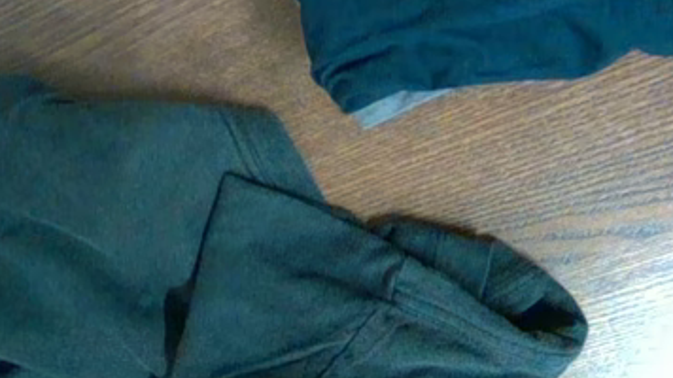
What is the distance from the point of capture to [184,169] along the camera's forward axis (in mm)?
288

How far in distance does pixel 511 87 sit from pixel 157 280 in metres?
0.187

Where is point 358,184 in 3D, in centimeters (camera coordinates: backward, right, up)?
(-28.5, 1.0, 0.2)

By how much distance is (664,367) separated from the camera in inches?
10.55

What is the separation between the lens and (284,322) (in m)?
0.278

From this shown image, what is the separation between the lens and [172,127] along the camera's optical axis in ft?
0.938

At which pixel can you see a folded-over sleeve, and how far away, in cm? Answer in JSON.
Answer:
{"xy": [369, 339], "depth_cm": 27.2}

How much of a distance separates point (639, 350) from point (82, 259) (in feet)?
0.865

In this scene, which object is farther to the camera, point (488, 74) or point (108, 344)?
point (108, 344)

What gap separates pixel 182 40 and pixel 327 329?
15.2 cm

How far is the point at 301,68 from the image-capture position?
28.8 cm

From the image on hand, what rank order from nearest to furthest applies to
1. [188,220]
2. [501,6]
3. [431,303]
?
[501,6] < [431,303] < [188,220]

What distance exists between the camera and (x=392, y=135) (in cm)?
28.3

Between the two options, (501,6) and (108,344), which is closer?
(501,6)

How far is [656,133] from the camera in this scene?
26.6 cm

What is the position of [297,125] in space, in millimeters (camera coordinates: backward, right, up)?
(-289, -18, 29)

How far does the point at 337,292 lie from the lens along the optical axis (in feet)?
0.907

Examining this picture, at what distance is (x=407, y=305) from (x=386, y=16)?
4.86 inches
